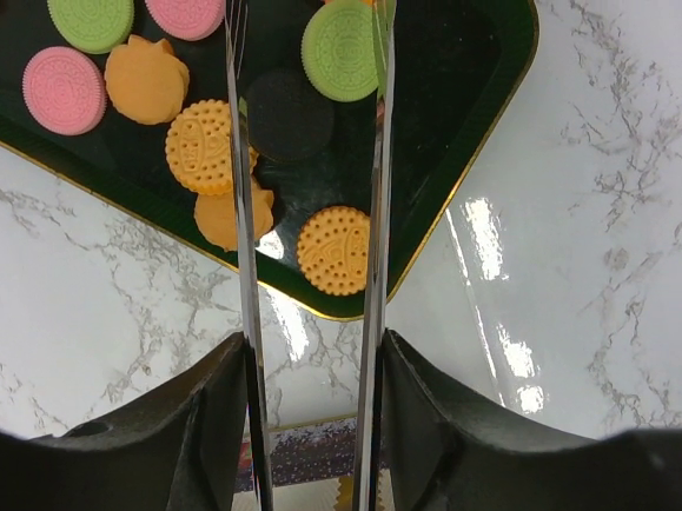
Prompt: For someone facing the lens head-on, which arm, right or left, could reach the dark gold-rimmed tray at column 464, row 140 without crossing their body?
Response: left

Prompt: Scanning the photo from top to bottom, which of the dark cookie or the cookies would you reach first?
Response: the dark cookie

